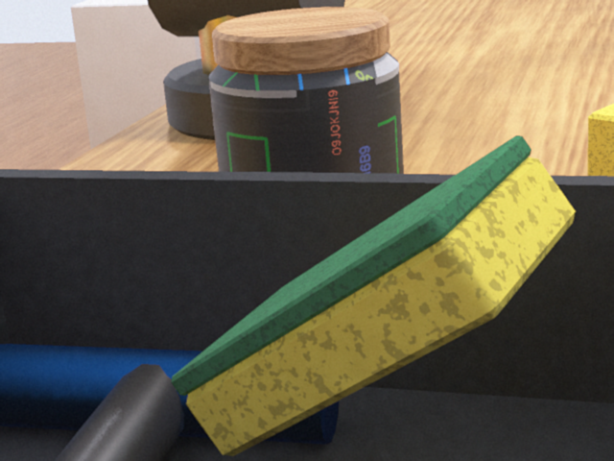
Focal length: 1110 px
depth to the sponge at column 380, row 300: 25 cm
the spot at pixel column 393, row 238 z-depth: 24 cm
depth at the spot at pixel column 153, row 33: 267 cm
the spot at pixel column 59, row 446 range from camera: 35 cm
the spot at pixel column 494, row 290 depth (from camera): 24 cm
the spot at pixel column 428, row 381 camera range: 37 cm
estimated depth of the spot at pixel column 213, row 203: 36 cm
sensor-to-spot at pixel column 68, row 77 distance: 447 cm
